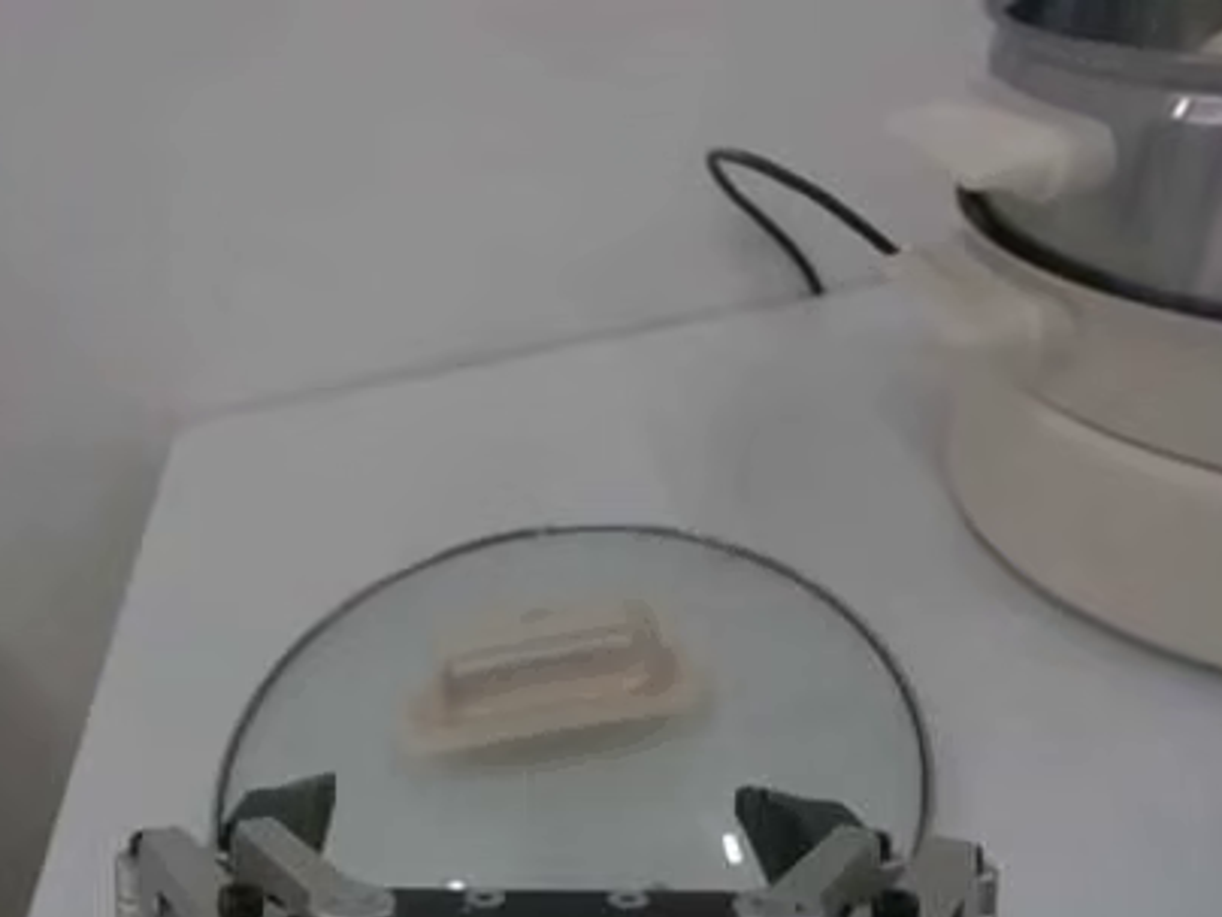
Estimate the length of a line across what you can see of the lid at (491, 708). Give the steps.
True span ≈ 28.3 cm
Opposite edges: (249, 708), (914, 708)
Apparent span = 914 − 249 = 665 px
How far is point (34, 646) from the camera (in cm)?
77.5
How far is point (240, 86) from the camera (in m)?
0.57
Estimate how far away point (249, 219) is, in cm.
61.6
